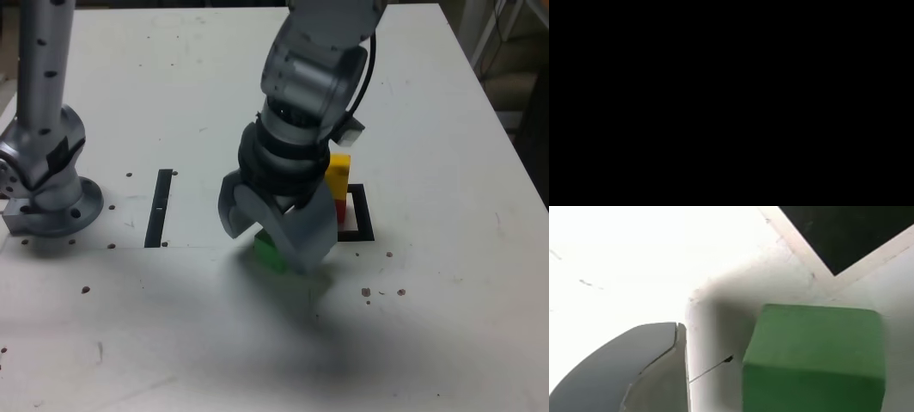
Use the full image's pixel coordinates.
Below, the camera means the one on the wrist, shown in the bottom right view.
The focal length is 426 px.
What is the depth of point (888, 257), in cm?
13.2
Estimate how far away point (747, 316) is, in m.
0.158
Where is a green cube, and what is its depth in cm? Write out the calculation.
Position in the image: (812, 387)
Edge pixels: (742, 385), (883, 394)
Span in pixels = sqrt((883 - 742)**2 + (394 - 385)**2) = 141 px
Actual span ~ 3.8 cm
Distance = focal length * actual span / span in pixels = 426 * 3.8 / 141 = 11.5 cm
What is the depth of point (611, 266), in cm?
16.4
